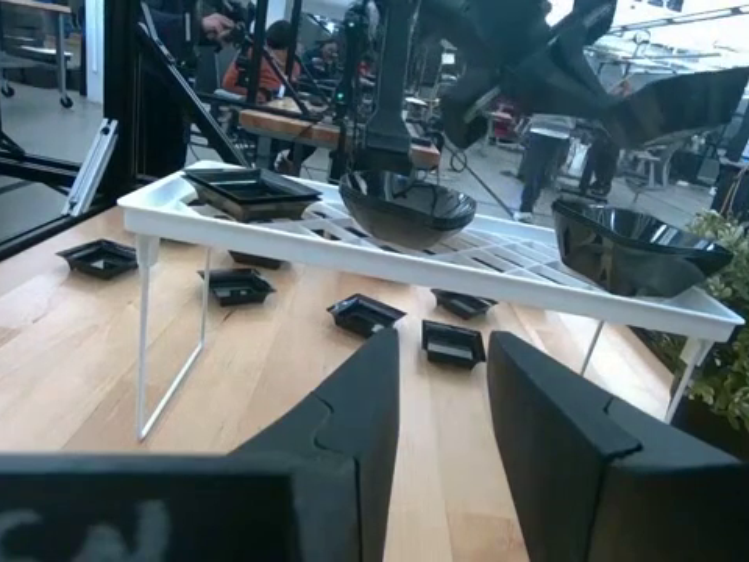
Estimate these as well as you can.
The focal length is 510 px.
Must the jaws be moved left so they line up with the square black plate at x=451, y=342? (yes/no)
no
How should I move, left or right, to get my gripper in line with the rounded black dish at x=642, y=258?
right
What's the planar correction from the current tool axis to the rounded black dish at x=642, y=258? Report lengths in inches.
4.8 inches to the right and 1.1 inches down
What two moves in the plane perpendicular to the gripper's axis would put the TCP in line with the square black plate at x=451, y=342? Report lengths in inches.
1.7 inches to the right and 6.6 inches down
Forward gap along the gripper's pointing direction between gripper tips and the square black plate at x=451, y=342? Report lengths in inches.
about 13.2 inches
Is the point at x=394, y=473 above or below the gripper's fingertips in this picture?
below
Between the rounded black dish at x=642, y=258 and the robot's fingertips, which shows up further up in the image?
the rounded black dish at x=642, y=258
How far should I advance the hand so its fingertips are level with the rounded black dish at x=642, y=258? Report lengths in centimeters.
about 16.5 centimeters
